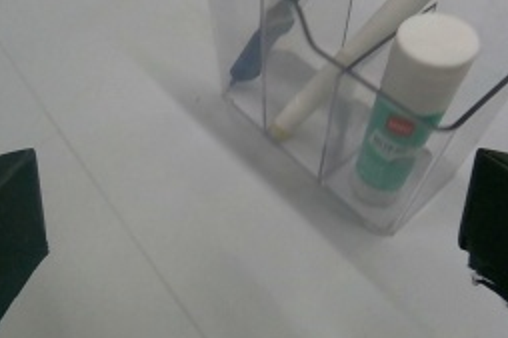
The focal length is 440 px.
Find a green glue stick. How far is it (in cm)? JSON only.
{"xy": [435, 51], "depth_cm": 14.1}
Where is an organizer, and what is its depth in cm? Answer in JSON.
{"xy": [295, 29], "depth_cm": 16.4}
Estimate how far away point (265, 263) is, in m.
0.205
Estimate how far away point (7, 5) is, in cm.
34.6
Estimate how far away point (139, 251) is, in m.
0.215
